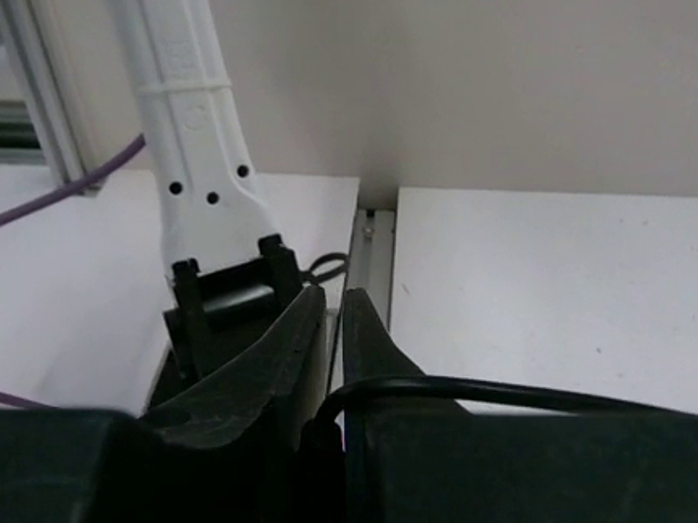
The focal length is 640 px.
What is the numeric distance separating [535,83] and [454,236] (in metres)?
0.159

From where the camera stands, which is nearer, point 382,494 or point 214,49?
point 382,494

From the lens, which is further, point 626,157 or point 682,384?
point 626,157

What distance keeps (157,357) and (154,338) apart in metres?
0.021

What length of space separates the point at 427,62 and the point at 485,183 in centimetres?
14.6

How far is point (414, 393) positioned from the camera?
8.6cm

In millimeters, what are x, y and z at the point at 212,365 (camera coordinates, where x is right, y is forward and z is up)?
(-72, 338, -54)

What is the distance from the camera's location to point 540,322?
20.16 inches

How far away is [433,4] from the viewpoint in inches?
20.89

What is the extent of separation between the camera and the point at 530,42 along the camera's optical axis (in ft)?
1.789

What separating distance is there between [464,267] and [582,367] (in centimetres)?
13.7

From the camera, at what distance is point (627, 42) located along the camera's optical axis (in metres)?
0.538

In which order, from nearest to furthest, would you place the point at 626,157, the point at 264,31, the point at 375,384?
the point at 375,384, the point at 264,31, the point at 626,157

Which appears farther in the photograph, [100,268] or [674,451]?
[100,268]

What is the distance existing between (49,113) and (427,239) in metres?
0.385

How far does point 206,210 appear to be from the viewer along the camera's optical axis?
0.331 metres

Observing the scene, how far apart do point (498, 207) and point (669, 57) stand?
204 millimetres

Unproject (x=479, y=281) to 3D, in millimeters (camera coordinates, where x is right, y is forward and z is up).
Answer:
(112, 550, -17)

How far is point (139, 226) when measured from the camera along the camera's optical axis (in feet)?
2.025

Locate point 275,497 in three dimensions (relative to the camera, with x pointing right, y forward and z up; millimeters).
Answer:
(-7, 64, -23)

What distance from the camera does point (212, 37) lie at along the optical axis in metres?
0.322

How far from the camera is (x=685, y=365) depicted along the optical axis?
0.474 m

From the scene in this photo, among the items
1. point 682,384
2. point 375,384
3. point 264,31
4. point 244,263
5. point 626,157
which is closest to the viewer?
point 375,384
